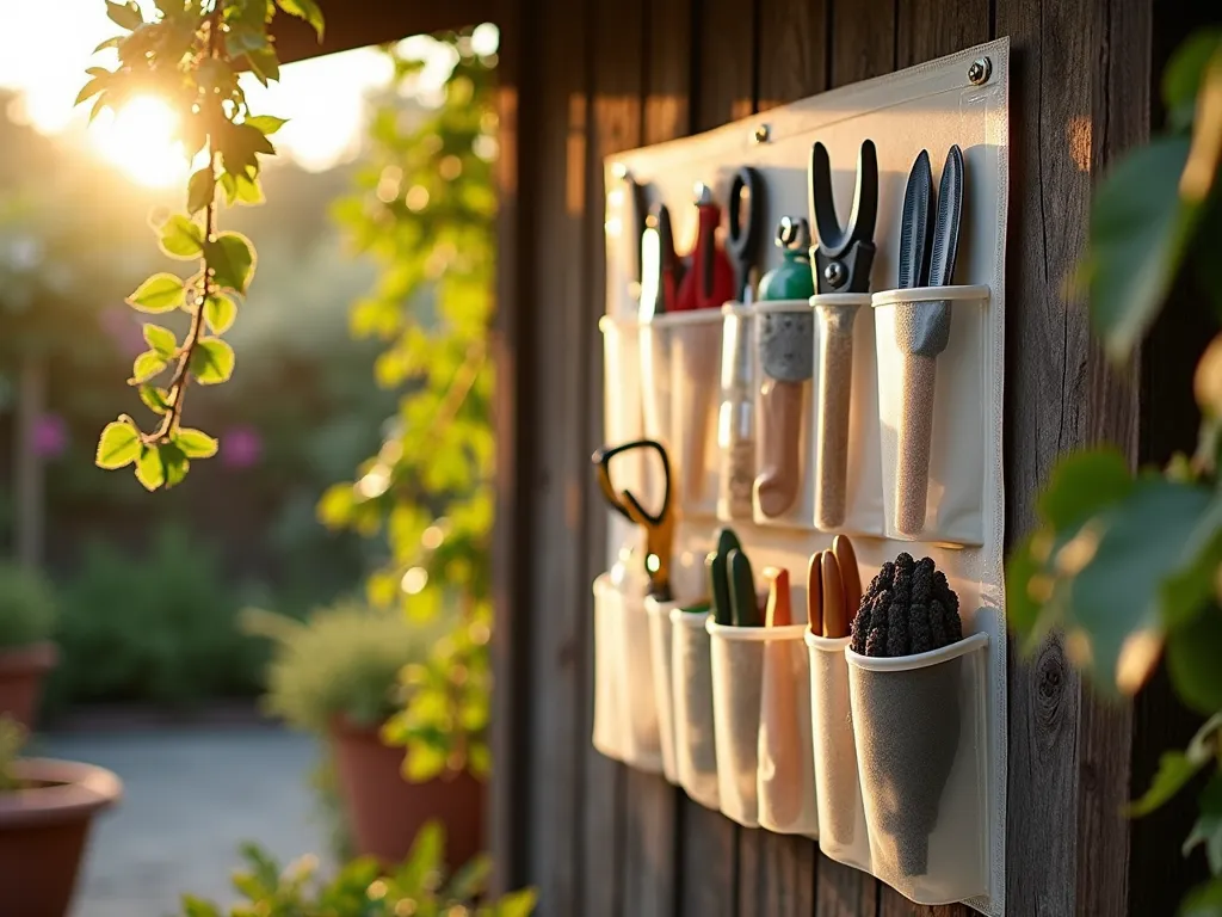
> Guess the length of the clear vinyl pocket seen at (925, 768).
14 cm
